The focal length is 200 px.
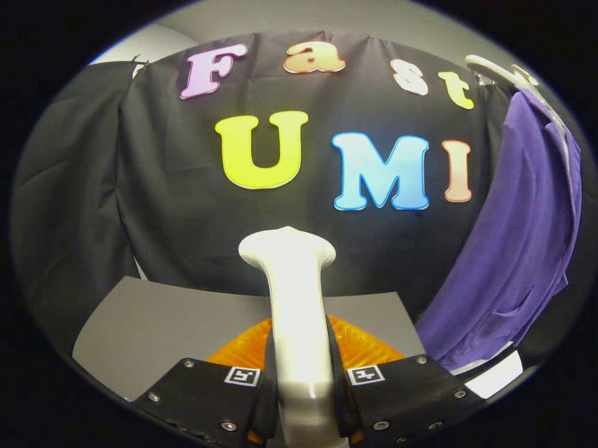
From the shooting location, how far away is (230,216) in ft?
2.32

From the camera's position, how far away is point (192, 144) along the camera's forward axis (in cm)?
60.1

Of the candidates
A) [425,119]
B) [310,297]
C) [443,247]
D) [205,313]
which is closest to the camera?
[310,297]

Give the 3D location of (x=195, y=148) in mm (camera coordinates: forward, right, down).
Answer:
(609, -362, -309)

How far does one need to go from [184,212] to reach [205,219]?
0.290 feet

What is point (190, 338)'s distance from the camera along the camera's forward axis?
0.663 ft

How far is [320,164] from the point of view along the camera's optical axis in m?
0.69

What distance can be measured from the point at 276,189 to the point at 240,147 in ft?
0.71

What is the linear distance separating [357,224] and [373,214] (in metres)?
0.07

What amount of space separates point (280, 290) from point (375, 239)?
2.238 ft

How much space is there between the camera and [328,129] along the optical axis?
644 mm

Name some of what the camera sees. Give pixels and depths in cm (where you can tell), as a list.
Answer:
- white hanger [499, 68]
- grey counter [147, 330]: 19.8 cm
- purple garment [515, 249]
- garment steamer [297, 305]: 11.7 cm

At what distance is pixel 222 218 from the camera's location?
2.312 ft

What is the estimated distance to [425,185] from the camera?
0.66 meters

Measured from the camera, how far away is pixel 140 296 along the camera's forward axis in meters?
0.26

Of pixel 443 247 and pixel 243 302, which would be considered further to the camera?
pixel 443 247

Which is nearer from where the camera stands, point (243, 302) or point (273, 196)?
point (243, 302)

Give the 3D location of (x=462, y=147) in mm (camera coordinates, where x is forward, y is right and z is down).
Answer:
(592, 685, -385)
